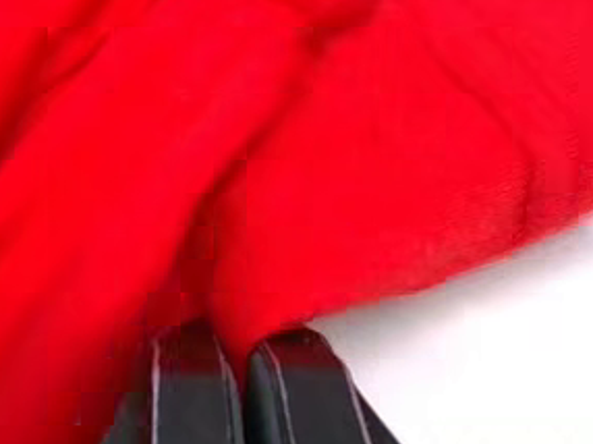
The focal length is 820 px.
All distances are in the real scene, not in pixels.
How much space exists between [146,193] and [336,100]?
0.028 m

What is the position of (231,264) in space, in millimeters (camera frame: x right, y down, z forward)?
(-8, 5, 92)

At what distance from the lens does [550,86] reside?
112 millimetres

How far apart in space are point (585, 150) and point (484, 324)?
26mm

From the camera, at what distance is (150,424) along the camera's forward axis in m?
0.066

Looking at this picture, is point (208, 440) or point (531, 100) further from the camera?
point (531, 100)

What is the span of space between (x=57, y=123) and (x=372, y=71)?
43 millimetres

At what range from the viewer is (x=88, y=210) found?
10.4 centimetres

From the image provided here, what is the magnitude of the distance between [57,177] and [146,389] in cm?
4.5

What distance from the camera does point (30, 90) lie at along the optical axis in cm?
11.1

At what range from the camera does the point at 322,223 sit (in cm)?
9.7

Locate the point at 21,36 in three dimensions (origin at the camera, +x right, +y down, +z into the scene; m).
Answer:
(-0.038, -0.026, 0.111)

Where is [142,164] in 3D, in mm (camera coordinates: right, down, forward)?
(-20, -7, 106)

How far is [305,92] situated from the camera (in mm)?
112

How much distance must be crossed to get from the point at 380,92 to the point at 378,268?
0.026 m

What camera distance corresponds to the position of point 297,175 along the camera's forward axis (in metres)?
0.102

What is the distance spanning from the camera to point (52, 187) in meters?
0.106

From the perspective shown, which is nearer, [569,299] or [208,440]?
[208,440]

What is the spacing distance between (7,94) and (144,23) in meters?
0.024

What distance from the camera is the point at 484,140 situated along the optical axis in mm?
106
